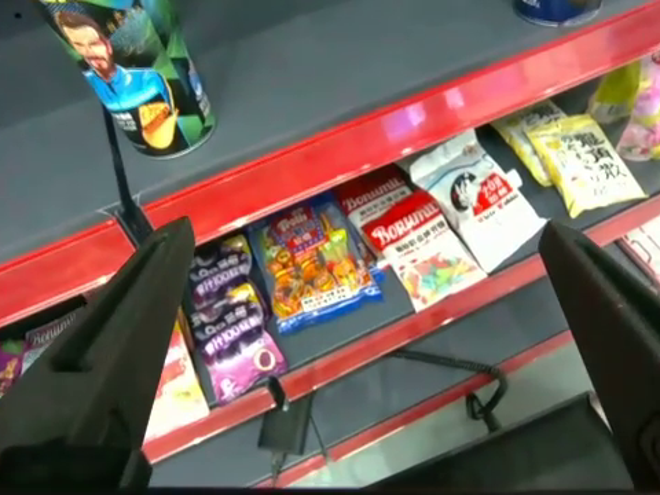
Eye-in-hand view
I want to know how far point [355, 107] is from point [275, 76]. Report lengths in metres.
It comes to 0.081 metres.
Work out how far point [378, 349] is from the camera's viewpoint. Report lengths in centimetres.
It's about 67.6 centimetres away.
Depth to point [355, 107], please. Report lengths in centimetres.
Maybe 32.4 centimetres.
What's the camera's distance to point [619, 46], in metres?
It's about 0.355 metres away.
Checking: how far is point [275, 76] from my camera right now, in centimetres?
Roughly 36.2 centimetres.
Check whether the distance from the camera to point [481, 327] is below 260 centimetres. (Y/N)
Y
